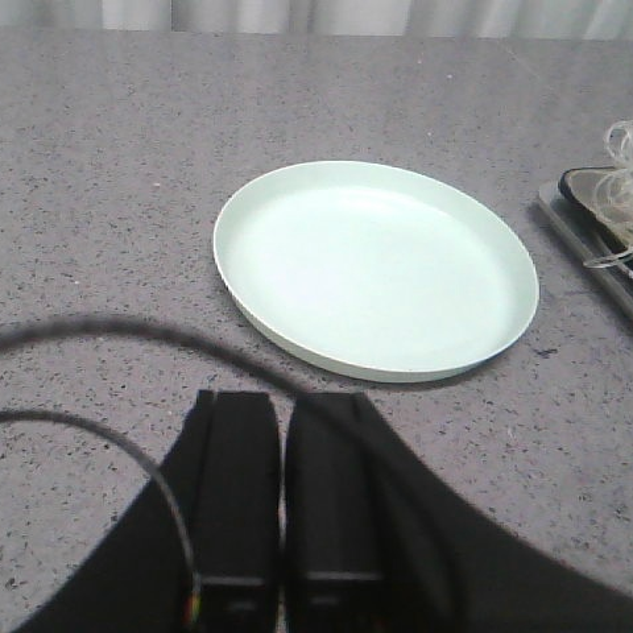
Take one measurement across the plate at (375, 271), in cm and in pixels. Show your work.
Real span ≈ 17.8 cm
Opposite edges: (213, 232), (533, 312)
Span in pixels = √((533 - 213)² + (312 - 232)²) = 330 px
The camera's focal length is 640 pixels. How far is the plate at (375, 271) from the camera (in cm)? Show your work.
Depth = focal length × real span / span in pixels = 640 × 17.8 / 330 = 34.5 cm
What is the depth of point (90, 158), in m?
0.442
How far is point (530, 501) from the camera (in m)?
0.281
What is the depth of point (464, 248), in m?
0.402
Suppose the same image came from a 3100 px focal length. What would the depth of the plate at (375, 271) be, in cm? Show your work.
Depth = focal length × real span / span in pixels = 3100 × 17.8 / 330 = 167.2 cm
